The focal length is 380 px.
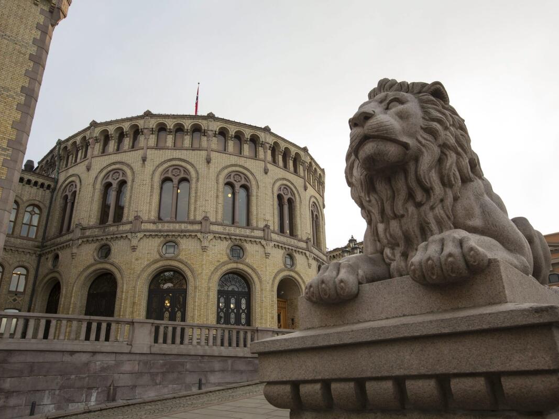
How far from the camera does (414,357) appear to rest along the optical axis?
1.94 meters

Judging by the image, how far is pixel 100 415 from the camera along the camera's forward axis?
27.1ft

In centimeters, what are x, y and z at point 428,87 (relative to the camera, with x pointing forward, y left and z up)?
(280, -111, 90)

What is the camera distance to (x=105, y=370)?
36.3 ft

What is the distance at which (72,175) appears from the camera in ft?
83.6

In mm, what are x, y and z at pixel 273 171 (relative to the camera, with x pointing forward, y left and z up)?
(25845, 409, 2607)

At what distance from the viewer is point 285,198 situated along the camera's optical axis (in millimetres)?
26064

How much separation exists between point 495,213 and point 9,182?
40.2 ft

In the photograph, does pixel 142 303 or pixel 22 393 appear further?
pixel 142 303

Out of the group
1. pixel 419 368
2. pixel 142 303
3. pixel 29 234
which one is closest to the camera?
pixel 419 368

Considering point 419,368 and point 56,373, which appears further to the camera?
point 56,373

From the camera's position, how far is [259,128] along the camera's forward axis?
26099mm

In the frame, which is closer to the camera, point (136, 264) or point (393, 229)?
point (393, 229)

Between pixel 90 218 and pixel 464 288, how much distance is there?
80.0ft

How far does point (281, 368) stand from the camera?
250 centimetres

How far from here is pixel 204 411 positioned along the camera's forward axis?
21.3ft

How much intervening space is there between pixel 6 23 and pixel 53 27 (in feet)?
5.51

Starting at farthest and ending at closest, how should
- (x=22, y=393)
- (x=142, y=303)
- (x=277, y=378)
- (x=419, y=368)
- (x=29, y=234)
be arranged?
1. (x=29, y=234)
2. (x=142, y=303)
3. (x=22, y=393)
4. (x=277, y=378)
5. (x=419, y=368)

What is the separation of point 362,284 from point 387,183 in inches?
29.8

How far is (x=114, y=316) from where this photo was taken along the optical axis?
20000 millimetres

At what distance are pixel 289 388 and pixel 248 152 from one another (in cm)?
2376

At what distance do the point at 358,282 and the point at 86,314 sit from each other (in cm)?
2172

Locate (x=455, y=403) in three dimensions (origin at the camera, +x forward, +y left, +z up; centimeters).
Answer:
(180, -85, -93)
